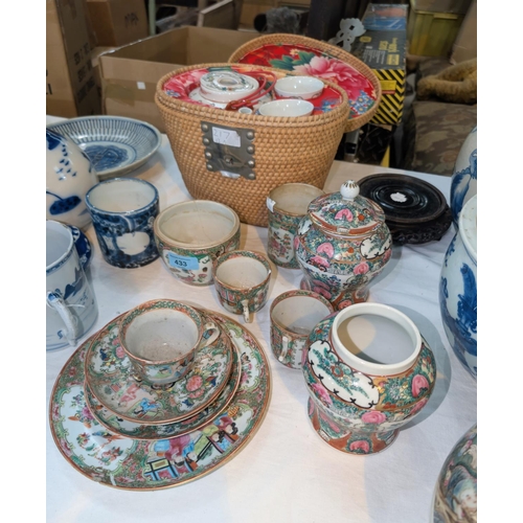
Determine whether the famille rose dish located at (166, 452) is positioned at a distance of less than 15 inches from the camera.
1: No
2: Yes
1
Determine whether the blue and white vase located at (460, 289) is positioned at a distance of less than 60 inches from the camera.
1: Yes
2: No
1
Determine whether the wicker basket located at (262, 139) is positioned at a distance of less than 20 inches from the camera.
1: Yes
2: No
2
